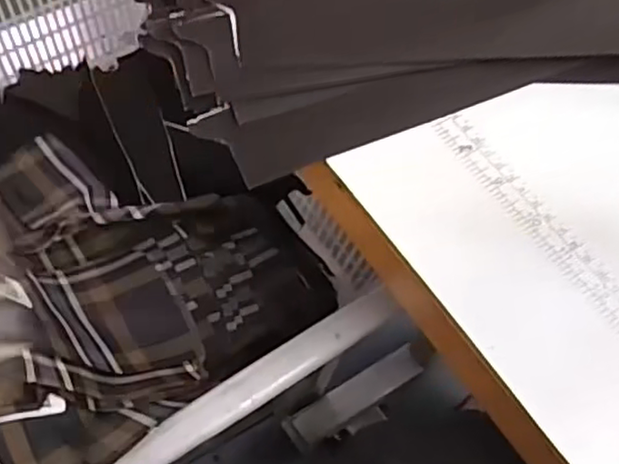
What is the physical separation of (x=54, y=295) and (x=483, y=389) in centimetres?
31.7

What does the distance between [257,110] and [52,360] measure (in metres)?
0.20

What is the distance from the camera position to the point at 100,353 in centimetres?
45.2

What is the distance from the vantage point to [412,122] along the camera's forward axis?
399 millimetres

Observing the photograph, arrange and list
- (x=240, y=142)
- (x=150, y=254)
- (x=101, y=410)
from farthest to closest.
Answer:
(x=150, y=254) > (x=101, y=410) > (x=240, y=142)

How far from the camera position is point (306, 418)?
0.99 meters

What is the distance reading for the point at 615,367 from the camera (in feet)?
1.16

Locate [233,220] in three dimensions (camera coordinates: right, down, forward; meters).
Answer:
(-0.066, -0.009, 0.554)

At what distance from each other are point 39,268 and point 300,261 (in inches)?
9.03

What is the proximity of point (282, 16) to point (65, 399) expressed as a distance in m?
0.26

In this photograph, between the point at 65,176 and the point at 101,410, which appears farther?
the point at 65,176

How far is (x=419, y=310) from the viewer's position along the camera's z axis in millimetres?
356

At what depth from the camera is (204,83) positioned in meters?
0.37

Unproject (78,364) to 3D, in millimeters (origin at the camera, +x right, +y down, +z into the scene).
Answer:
(-153, 88, 417)

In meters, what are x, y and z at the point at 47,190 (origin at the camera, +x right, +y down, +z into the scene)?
(-0.222, -0.035, 0.540)

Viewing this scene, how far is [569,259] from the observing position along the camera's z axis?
1.205 ft

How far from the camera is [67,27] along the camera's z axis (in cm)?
65.0

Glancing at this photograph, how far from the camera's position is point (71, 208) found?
523 millimetres

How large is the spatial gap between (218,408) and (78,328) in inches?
5.03

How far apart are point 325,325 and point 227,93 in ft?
0.56

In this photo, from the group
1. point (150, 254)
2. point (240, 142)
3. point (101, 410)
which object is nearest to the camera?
point (240, 142)
